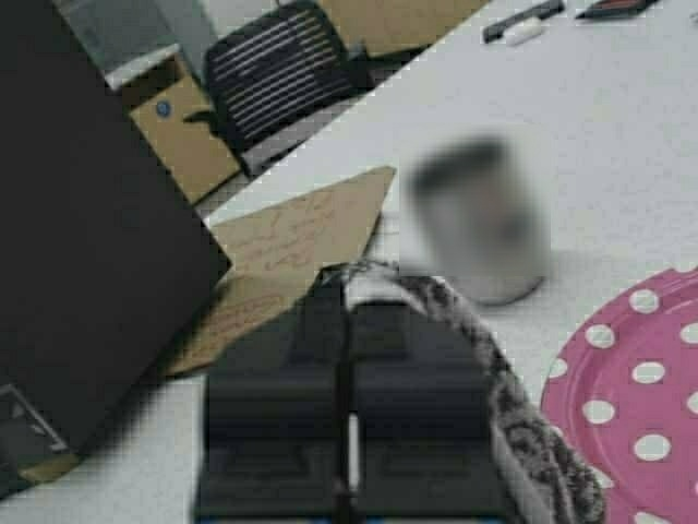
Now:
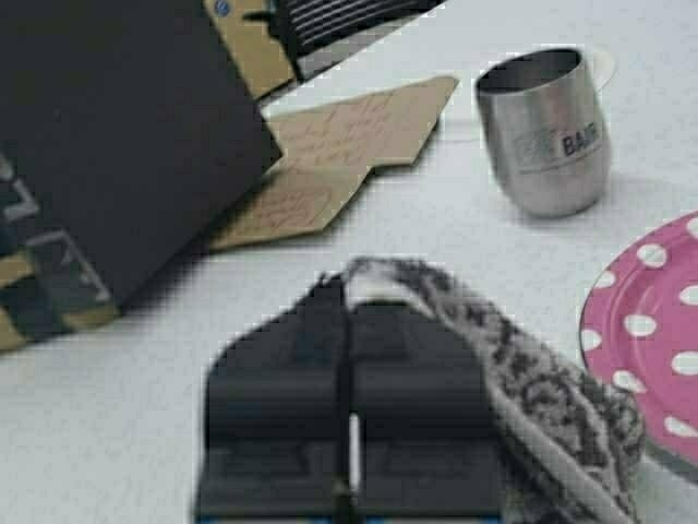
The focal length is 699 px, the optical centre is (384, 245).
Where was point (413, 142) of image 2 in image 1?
[360, 238]
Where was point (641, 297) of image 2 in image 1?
[595, 382]
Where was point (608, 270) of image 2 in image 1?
[559, 357]
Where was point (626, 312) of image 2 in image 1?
[583, 400]
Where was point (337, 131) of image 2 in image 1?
[282, 235]
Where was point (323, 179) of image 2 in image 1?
[273, 288]
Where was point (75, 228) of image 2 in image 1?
[22, 379]
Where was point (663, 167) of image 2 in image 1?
[600, 240]
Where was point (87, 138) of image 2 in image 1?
[27, 284]
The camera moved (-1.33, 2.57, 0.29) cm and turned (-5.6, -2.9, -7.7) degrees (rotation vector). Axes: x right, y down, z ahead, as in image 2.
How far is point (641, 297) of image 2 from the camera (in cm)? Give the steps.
Same point in image 1: (595, 382)
Lens distortion: small
Without the rotation = (595, 382) rotated by (5.6, 2.9, 7.7) degrees = (615, 343)
Parallax in y = 343 - 297 = 46 px
Pixels from centre = 343 - 245 = 98 px
Depth = (focal length * move down - pixels from centre * move ahead) / parallax = (699 * 2.57 - 98 * 0.29) / 46 = (1796.43 - 28.42) / 46 = 1768.01 / 46 = 38.4 cm
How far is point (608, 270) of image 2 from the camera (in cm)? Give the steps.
Same point in image 1: (559, 357)
Lens distortion: small
Without the rotation = (559, 357) rotated by (5.6, 2.9, 7.7) degrees = (582, 314)
Parallax in y = 314 - 270 = 44 px
Pixels from centre = 314 - 245 = 69 px
Depth = (focal length * move down - pixels from centre * move ahead) / parallax = (699 * 2.57 - 69 * 0.29) / 44 = (1796.43 - 20.01) / 44 = 1776.42 / 44 = 40.4 cm
